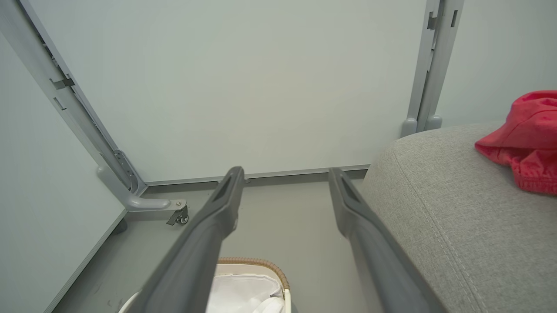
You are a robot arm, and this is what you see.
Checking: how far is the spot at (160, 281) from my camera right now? about 5.6 centimetres
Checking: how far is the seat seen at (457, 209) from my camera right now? about 23.3 centimetres
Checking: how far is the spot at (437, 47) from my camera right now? about 51.5 centimetres
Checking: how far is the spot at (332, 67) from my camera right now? about 55.7 centimetres
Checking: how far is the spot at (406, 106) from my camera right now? about 60.1 centimetres
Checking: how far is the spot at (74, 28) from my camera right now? about 52.7 centimetres
